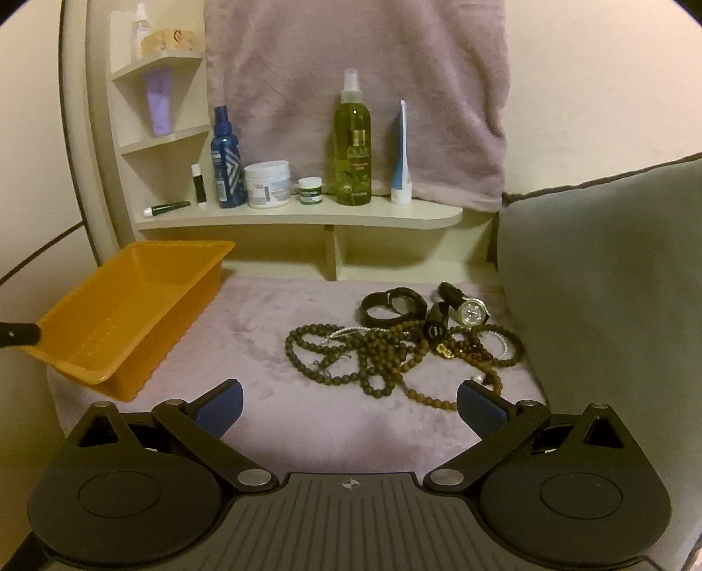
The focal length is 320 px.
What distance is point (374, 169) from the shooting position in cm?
43.0

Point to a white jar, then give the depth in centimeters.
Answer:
(268, 184), 41.3 centimeters

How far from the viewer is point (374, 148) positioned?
1.355 ft

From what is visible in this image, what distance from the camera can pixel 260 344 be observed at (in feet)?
1.14

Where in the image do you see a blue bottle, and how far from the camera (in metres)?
(226, 162), 0.411 metres

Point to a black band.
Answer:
(391,305)

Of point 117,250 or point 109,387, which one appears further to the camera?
point 117,250

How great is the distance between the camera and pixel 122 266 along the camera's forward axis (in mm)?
422

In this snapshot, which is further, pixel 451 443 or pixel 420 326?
pixel 420 326

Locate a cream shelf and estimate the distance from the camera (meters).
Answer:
(307, 215), 0.406 meters

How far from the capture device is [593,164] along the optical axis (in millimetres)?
390

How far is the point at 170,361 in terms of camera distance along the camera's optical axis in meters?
0.32

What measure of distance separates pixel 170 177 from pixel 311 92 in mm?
298

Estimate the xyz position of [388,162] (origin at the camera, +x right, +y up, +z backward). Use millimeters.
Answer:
(55, 190, -420)

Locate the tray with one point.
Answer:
[176, 334]

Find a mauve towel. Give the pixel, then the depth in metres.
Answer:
[272,316], 0.388 metres

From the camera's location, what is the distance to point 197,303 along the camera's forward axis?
37.2cm

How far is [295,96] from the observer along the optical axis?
0.39m

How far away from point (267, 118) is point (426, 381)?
0.40 m

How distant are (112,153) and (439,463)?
726mm

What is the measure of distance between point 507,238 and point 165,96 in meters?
0.53

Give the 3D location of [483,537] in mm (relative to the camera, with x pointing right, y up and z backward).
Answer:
(21, -37, -39)
